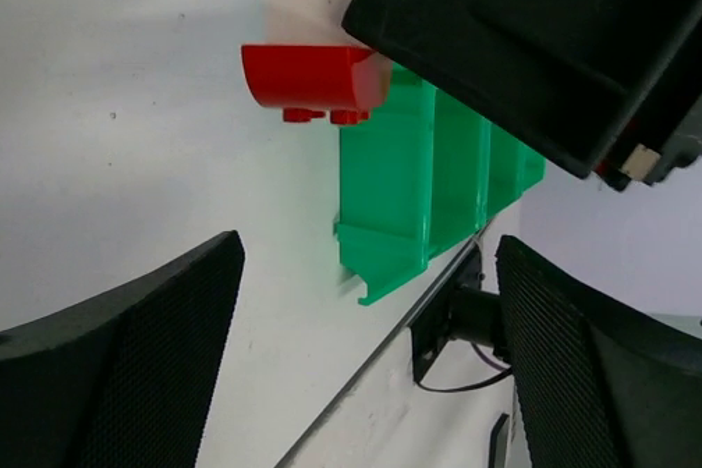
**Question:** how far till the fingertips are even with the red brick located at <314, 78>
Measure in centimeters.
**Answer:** approximately 3.9 cm

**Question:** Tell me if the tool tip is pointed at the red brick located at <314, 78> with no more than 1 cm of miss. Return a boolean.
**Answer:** false

